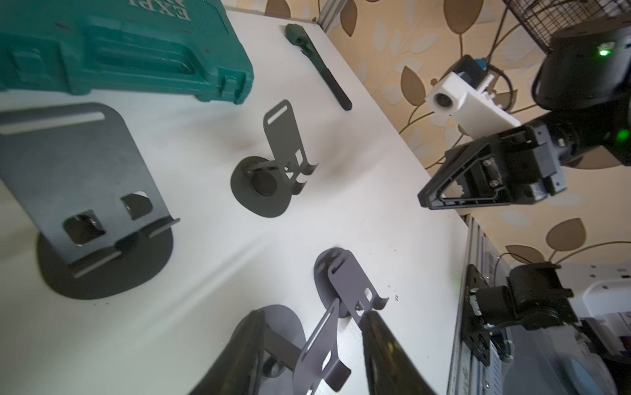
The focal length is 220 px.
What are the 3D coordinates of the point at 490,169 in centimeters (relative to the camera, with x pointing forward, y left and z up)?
(23.0, -18.3, 2.7)

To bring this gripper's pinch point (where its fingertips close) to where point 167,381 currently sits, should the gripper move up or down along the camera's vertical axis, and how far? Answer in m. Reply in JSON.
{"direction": "down", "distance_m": 0.085}

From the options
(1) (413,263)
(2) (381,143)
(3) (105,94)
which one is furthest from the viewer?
(2) (381,143)

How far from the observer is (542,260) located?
2.101 ft

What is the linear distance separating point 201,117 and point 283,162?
0.464 ft

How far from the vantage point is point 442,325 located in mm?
386

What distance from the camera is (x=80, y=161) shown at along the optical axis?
0.128 m

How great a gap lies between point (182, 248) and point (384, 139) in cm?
50.0

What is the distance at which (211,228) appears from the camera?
0.239 m

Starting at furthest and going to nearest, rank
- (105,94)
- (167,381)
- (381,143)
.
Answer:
1. (381,143)
2. (105,94)
3. (167,381)

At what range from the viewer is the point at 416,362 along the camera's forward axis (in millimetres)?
318

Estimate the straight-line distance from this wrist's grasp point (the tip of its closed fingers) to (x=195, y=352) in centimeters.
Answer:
15.9

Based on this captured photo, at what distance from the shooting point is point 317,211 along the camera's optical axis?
13.12 inches

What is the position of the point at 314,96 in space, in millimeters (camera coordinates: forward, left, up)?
(467, 1, 200)

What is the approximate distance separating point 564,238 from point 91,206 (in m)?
0.936

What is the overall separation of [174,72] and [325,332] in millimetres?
313

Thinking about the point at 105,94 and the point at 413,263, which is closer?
the point at 105,94

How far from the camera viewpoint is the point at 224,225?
0.813ft

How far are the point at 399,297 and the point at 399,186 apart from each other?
0.241m

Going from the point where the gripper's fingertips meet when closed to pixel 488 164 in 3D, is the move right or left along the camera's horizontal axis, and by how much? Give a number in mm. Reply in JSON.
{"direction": "right", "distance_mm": 180}

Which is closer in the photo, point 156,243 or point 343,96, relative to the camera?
point 156,243

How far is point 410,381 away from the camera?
0.198 feet

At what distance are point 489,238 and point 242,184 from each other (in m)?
0.779

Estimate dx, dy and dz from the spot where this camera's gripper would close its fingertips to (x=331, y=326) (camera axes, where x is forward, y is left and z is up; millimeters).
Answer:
(93, -14, -53)

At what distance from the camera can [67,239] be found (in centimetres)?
12.5

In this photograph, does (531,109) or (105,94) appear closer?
(105,94)

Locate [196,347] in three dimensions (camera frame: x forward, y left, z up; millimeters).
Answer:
(191, 103, -122)
